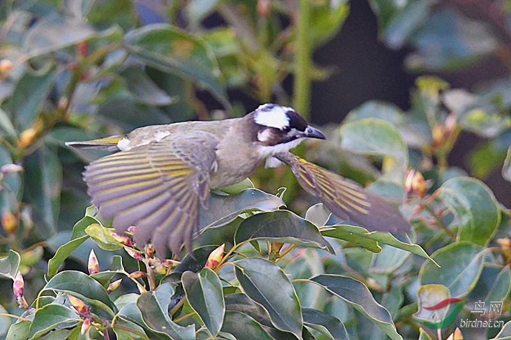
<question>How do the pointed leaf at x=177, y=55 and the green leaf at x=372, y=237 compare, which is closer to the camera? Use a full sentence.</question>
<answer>Of the pointed leaf at x=177, y=55 and the green leaf at x=372, y=237, the one in front from the camera's view is the green leaf.</answer>
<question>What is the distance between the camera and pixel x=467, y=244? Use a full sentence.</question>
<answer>Relative to the camera, pixel x=467, y=244 sits at a depth of 50.5 centimetres.</answer>
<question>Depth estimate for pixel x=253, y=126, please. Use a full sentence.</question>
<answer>From the viewpoint of this photo, pixel x=253, y=126 is 56.0 centimetres away.</answer>
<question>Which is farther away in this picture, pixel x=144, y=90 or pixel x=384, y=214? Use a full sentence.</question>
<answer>Of pixel x=144, y=90 and pixel x=384, y=214, the one farther from the camera is pixel x=144, y=90.</answer>
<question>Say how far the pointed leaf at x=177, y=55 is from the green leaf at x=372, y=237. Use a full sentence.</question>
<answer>Measured point to point, the pointed leaf at x=177, y=55 and the green leaf at x=372, y=237 are 26.1 centimetres apart.</answer>
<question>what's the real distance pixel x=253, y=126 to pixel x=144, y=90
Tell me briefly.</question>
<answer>The distance from pixel x=253, y=126 to pixel x=144, y=90 is 13.8 centimetres.</answer>
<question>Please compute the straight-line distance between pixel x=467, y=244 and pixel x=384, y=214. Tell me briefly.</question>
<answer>Going straight from pixel x=467, y=244 to pixel x=384, y=214 covers 6.0 centimetres.</answer>
